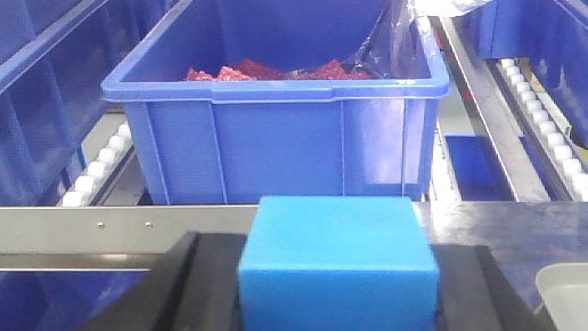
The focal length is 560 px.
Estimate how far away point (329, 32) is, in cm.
96.4
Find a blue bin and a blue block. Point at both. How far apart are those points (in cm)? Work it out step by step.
Blue bin: at (214, 142), depth ~ 58.5 cm
Blue block: at (339, 273), depth ~ 9.3 cm
Gap across the image ~ 12.0 cm
Depth gap = 58.5 - 9.3 = 49.2 cm
Total distance = sqrt(gap across the image**2 + depth gap**2) = sqrt(12.0**2 + 49.2**2) = 50.6 cm
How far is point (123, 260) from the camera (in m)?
0.662
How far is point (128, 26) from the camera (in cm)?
93.1
